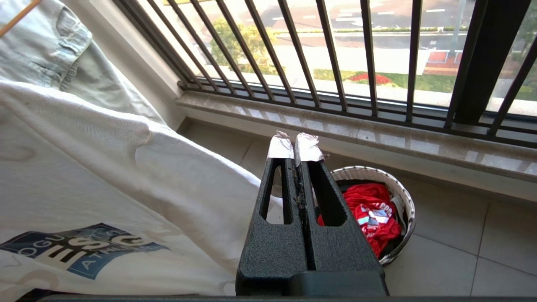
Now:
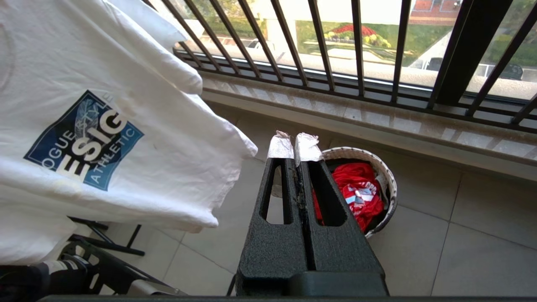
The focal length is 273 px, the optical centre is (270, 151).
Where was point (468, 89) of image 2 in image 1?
[488, 108]
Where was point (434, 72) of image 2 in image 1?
[450, 94]
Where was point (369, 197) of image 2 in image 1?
[384, 219]
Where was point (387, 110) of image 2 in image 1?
[402, 131]
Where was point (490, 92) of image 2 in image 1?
[511, 111]
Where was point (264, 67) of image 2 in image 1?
[278, 91]
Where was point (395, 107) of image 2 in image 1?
[410, 127]
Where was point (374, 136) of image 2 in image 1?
[389, 160]
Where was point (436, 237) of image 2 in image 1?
[464, 273]
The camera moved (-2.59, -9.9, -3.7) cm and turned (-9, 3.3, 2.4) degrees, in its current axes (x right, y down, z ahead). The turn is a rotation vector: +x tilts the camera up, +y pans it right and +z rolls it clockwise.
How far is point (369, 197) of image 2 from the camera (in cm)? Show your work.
In image 1: (384, 219)
Lens distortion: small
Without the rotation = (384, 219) rotated by (9, -3.3, -2.4) degrees = (365, 170)
Shift in y = 170 − 197 = -27 px
Pixels from centre = 170 − 151 = 19 px
Depth = (focal length × move down − pixels from centre × move ahead) ÷ shift = (273 × (-9.9) − 19 × (-3.7)) ÷ (-27) = (-2702.7 − (-70.3)) ÷ (-27) = -2632.4 ÷ (-27) = 97.5 cm
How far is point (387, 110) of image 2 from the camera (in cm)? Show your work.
In image 1: (402, 131)
Lens distortion: small
Without the rotation = (402, 131) rotated by (9, -3.3, -2.4) degrees = (384, 83)
Shift in y = 83 − 110 = -27 px
Pixels from centre = 83 − 151 = -68 px
Depth = (focal length × move down − pixels from centre × move ahead) ÷ shift = (273 × (-9.9) − (-68) × (-3.7)) ÷ (-27) = (-2702.7 − 251.6) ÷ (-27) = -2954.3 ÷ (-27) = 109.4 cm
